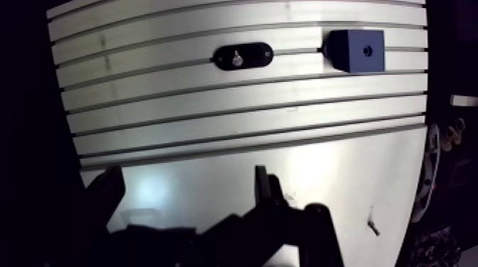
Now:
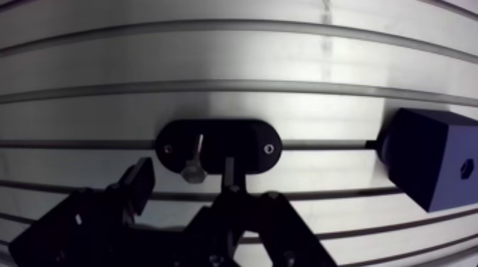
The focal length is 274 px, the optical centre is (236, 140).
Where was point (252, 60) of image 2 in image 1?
[254, 15]
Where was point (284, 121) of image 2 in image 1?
[273, 42]
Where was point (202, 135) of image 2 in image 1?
[236, 50]
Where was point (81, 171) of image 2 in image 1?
[170, 81]
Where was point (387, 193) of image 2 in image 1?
[335, 77]
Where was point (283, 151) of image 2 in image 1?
[274, 56]
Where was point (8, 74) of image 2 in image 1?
[118, 35]
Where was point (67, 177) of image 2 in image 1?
[161, 86]
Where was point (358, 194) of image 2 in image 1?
[318, 77]
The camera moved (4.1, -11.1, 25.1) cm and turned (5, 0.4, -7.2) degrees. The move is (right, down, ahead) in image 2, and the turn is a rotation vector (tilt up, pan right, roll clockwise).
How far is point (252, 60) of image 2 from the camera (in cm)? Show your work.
In image 1: (254, 15)
Lens distortion: too large to triangulate
Estimated depth: about 21.0 cm
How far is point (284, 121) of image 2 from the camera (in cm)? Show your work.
In image 1: (273, 42)
Lens distortion: too large to triangulate
Estimated depth: about 22.6 cm
